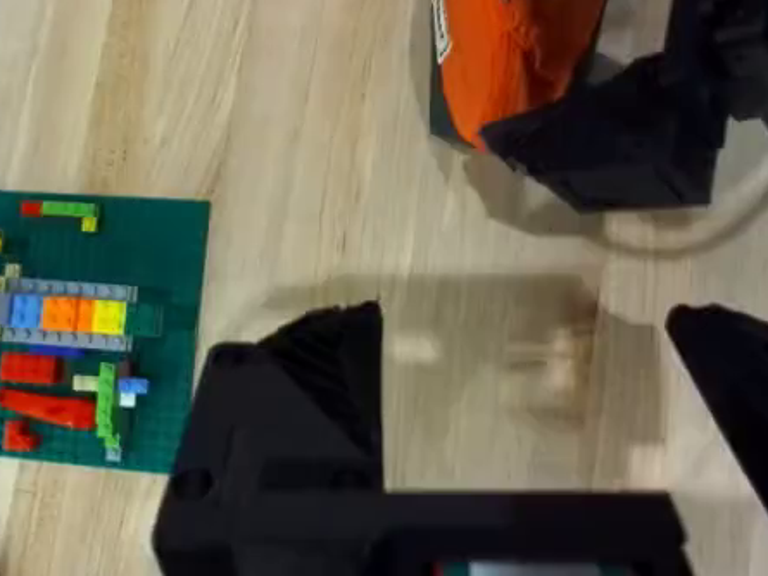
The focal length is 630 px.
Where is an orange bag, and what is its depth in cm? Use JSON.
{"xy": [513, 33], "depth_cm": 27.9}
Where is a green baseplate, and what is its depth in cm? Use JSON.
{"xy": [144, 247], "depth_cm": 37.7}
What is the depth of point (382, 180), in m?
0.367
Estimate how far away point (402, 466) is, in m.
0.350
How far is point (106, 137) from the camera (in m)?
0.390
